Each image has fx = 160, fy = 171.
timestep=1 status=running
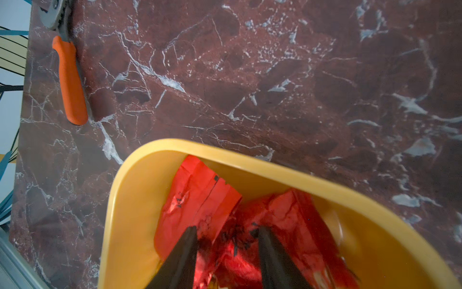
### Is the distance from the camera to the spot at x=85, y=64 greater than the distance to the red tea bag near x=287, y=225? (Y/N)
Y

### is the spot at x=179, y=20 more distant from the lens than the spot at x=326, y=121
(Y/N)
Y

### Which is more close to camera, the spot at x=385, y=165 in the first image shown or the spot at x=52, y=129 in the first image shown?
the spot at x=385, y=165 in the first image shown

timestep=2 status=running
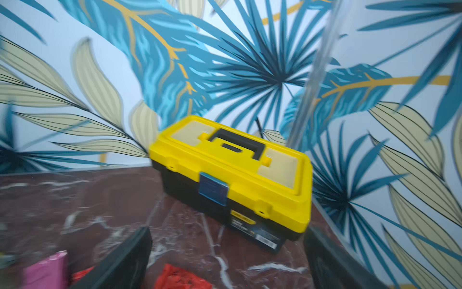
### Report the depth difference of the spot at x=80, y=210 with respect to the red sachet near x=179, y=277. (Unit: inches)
4.1 inches

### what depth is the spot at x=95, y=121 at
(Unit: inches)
18.4 inches

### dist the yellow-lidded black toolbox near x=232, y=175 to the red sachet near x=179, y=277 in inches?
7.9 inches

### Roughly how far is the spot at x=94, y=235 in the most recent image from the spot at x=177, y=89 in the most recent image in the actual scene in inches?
15.3 inches

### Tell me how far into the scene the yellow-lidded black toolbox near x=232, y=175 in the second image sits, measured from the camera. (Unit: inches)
12.0 inches

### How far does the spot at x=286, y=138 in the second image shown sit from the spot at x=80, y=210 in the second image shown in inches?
27.2 inches

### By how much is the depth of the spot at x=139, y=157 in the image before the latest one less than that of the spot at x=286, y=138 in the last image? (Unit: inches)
22.8 inches

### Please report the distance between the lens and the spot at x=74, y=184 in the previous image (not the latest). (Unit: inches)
8.9 inches

